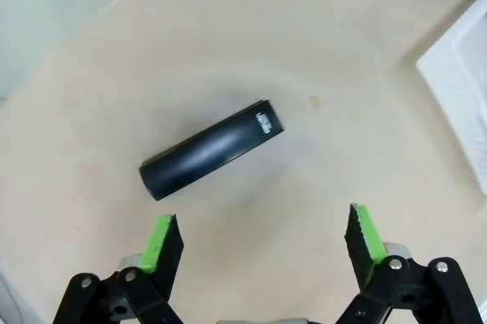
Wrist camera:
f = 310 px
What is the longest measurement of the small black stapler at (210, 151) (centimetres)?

10.9 cm

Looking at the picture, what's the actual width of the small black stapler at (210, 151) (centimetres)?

2.9 cm

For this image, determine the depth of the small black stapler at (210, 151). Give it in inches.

8.3 in

